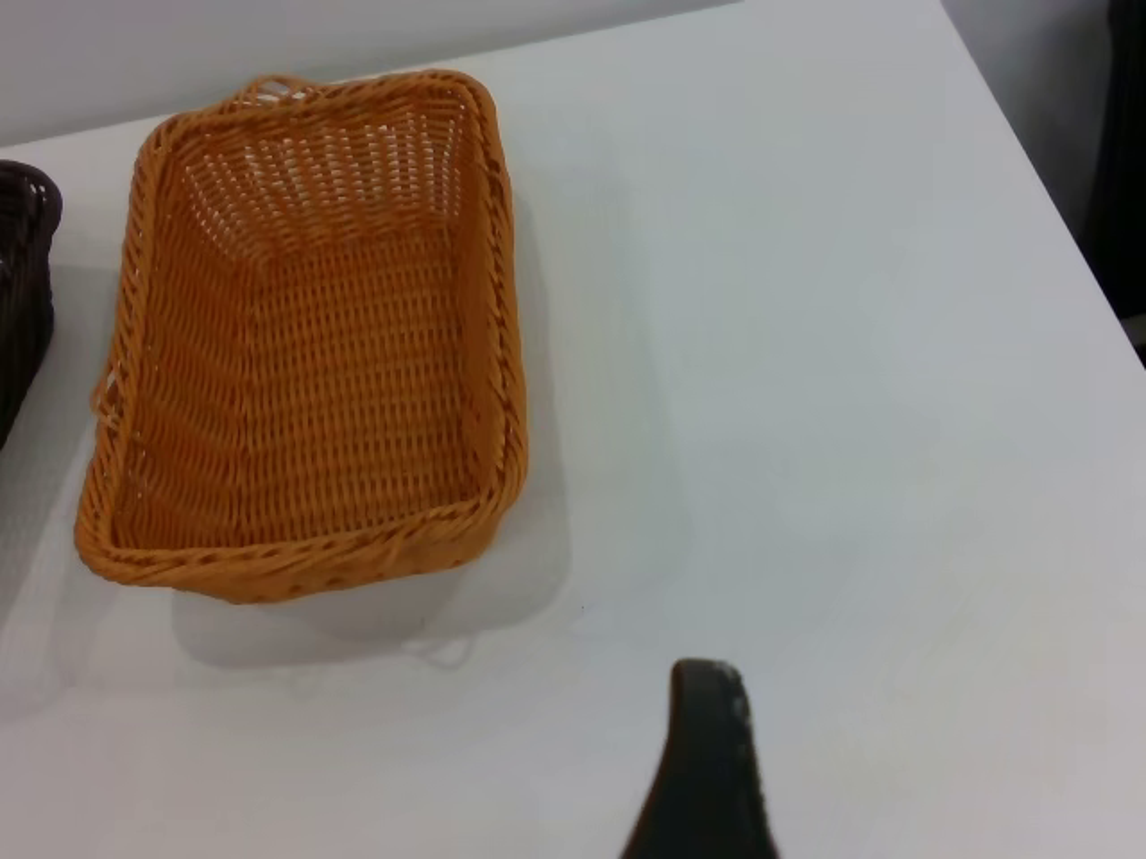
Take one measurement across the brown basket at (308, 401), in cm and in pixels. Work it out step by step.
True size: about 19.6 cm
Edges: (112, 346), (516, 329)
Size in the image = sqrt((516 - 112)^2 + (346 - 329)^2) = 404 px
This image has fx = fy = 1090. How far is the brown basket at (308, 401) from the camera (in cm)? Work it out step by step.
Depth = focal length * true size / size in the image = 1090 * 19.6 / 404 = 52.9 cm
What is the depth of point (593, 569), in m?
0.518
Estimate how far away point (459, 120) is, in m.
0.604
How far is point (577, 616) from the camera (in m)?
0.507
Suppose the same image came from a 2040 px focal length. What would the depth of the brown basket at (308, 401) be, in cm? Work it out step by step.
Depth = focal length * true size / size in the image = 2040 * 19.6 / 404 = 99.0 cm
